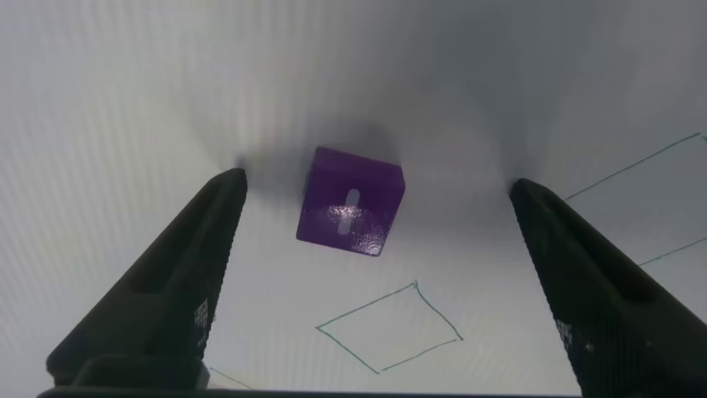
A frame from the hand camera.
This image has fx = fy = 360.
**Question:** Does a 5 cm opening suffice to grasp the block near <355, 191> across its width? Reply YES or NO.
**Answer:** YES.

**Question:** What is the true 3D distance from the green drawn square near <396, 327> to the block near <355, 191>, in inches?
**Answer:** Roughly 3.3 in.

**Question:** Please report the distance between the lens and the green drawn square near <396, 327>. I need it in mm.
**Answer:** I'd estimate 166 mm.

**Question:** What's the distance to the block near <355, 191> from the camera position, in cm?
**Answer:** Its depth is about 11.1 cm.

